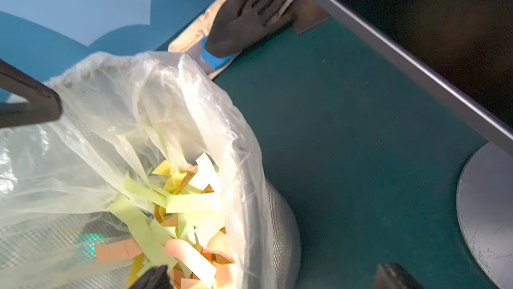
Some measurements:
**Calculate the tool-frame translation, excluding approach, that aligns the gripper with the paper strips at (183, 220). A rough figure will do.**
It's 4 in left and 6 in down in the gripper's frame.

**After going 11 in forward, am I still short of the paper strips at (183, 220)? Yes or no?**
No

